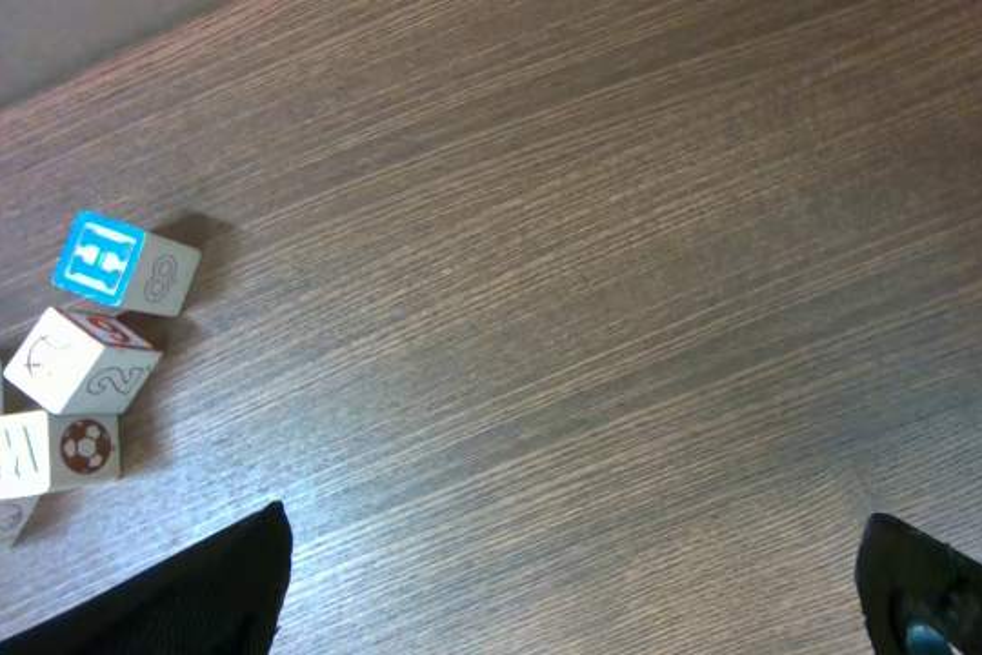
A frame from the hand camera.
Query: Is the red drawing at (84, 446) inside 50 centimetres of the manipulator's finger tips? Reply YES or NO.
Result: YES
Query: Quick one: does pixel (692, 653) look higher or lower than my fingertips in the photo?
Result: lower
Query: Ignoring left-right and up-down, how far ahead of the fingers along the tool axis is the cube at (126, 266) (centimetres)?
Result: 13.2
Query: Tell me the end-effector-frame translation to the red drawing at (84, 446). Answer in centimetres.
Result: left 18.7; down 6.3; forward 11.0
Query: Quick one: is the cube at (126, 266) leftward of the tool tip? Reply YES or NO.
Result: YES
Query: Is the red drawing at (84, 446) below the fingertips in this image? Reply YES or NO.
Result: NO
